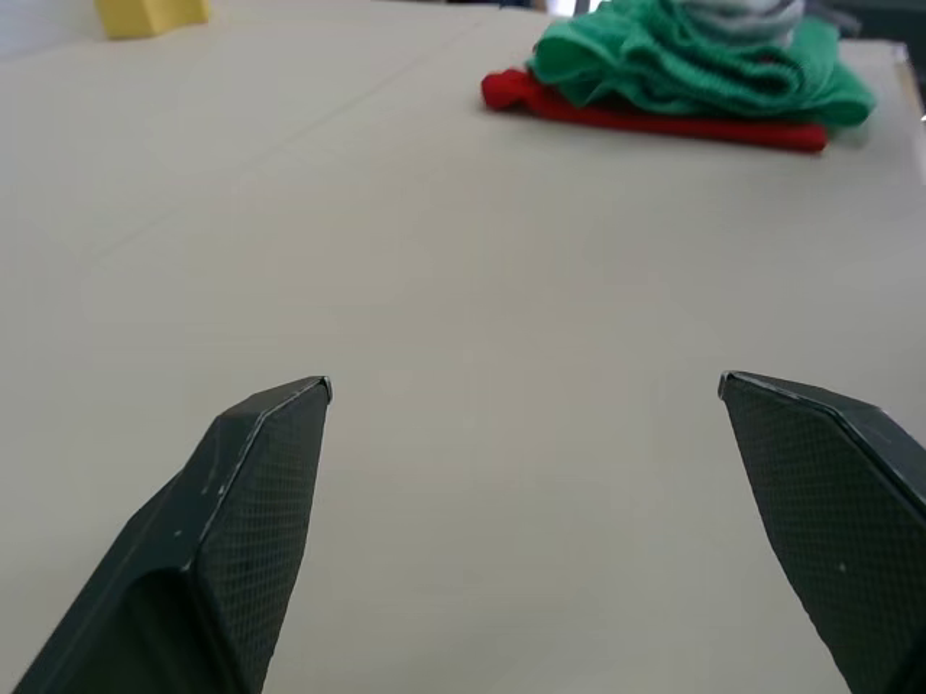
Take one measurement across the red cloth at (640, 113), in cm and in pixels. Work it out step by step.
True size: about 25.3 cm
Edges: (481, 85), (823, 146)
Size in the image = sqrt((823 - 481)^2 + (146 - 85)^2) = 347 px
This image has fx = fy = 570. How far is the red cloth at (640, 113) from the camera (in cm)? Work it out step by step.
Distance from the camera = focal length * true size / size in the image = 570 * 25.3 / 347 = 41.6 cm
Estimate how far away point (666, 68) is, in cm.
37.8
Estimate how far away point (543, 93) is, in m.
0.43
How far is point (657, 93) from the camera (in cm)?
39.0
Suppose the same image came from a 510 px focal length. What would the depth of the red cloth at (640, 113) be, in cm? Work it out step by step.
Distance from the camera = focal length * true size / size in the image = 510 * 25.3 / 347 = 37.2 cm
